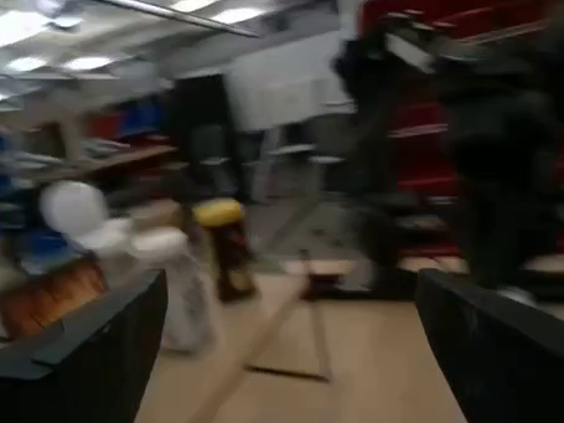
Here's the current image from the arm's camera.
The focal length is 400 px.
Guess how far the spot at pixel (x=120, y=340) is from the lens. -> Roughly 0.075 m.
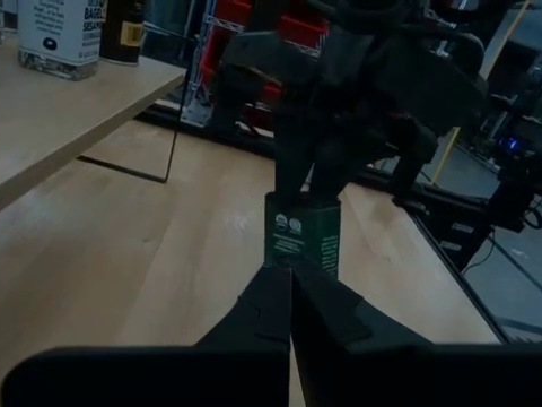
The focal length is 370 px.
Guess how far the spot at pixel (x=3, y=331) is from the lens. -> Roughly 0.231 m.
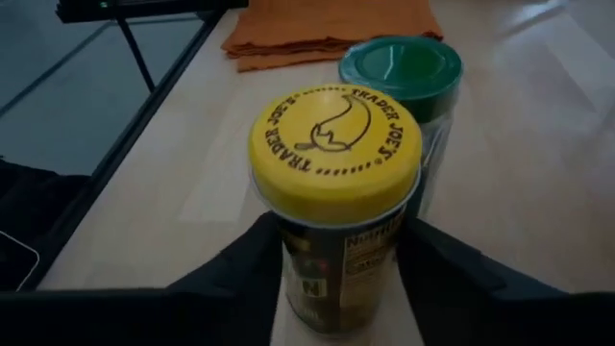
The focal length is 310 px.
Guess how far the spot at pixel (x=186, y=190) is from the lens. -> Roughly 0.230 m.
